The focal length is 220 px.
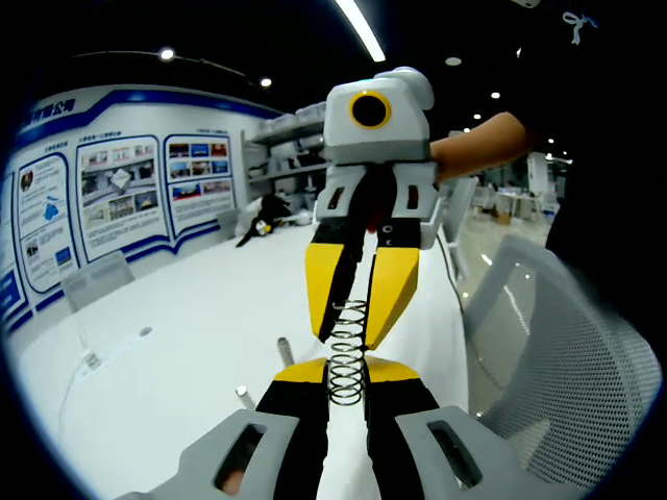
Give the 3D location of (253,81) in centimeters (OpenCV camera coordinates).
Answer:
(-130.9, -262.9, 239.2)

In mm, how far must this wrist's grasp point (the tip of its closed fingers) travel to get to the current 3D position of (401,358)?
196

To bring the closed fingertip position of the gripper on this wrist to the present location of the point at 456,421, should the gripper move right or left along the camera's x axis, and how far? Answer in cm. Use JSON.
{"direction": "right", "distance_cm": 3.3}

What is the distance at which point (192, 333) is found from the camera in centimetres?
34.9

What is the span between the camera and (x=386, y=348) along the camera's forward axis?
0.299 metres

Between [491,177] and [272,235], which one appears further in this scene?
[491,177]

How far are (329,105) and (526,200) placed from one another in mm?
5814

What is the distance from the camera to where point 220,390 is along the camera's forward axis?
0.226 m

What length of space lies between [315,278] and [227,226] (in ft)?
8.778

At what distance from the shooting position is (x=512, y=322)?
0.228 meters

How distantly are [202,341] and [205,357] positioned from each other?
5.4 centimetres

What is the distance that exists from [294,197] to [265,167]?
2.439ft

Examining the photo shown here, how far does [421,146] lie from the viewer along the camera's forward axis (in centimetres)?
13.3

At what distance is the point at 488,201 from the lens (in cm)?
458.8

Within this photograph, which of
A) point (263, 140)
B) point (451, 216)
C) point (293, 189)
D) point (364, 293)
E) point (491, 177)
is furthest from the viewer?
point (491, 177)

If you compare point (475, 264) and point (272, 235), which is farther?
point (475, 264)

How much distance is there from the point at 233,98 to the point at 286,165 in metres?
1.355

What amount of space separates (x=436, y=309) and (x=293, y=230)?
104.8 cm

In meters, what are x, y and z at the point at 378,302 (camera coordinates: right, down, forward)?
(0.016, 0.020, 0.090)

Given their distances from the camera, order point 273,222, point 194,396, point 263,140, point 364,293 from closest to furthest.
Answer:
point 194,396 < point 364,293 < point 273,222 < point 263,140

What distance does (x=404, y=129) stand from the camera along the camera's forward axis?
125mm

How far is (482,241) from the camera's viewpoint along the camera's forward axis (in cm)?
317.2

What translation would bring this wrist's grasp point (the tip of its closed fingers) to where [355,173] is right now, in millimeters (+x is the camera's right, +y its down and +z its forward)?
(8, -118, 38)

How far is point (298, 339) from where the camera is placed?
0.339 meters

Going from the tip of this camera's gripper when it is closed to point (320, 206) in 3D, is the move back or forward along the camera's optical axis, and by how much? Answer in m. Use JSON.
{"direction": "forward", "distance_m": 0.023}

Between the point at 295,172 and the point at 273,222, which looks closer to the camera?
the point at 273,222

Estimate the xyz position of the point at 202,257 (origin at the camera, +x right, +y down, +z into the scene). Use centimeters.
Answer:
(-65.7, 1.3, 91.2)
